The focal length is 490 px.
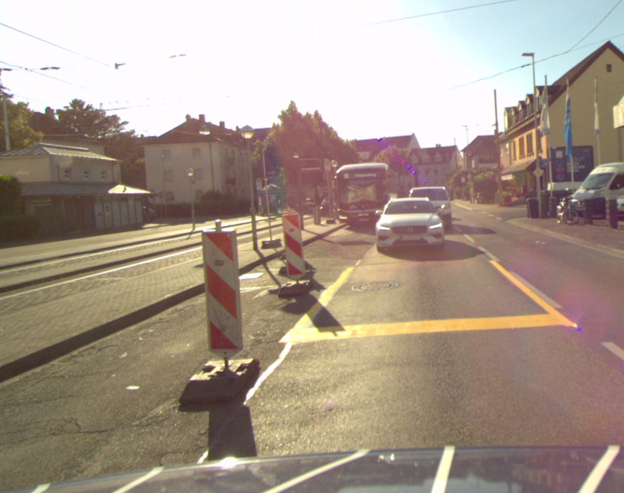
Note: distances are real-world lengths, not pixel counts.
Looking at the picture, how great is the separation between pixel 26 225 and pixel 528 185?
3687 centimetres

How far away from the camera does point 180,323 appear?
7877 millimetres

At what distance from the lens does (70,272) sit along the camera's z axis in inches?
606

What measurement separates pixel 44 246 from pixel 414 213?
19.9 metres

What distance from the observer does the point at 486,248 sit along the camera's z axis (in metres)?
13.4

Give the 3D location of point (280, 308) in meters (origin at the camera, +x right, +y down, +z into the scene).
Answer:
(-0.33, 0.94, 8.07)

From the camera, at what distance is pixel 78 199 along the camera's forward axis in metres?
39.9

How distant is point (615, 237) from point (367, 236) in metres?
9.81

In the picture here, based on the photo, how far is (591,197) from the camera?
727 inches

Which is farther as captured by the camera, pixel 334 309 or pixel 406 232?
pixel 406 232

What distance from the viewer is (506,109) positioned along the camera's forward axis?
50.7 m

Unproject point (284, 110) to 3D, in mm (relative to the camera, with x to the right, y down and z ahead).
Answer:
(-2671, -18550, 68288)

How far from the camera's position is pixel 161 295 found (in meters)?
9.69

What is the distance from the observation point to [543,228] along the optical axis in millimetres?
17655

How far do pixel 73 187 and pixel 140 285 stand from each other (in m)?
30.9

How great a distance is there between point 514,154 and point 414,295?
46.0m

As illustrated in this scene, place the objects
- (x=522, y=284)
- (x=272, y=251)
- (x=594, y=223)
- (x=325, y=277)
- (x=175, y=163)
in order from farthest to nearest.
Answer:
(x=175, y=163)
(x=594, y=223)
(x=272, y=251)
(x=325, y=277)
(x=522, y=284)

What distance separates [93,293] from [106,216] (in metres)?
31.3

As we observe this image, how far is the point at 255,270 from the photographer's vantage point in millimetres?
12506

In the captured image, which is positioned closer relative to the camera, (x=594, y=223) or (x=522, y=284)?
(x=522, y=284)

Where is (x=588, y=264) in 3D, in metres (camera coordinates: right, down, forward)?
(6.06, 0.46, 9.52)

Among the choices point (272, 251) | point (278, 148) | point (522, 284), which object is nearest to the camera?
point (522, 284)

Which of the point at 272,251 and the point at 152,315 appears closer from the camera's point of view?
the point at 152,315
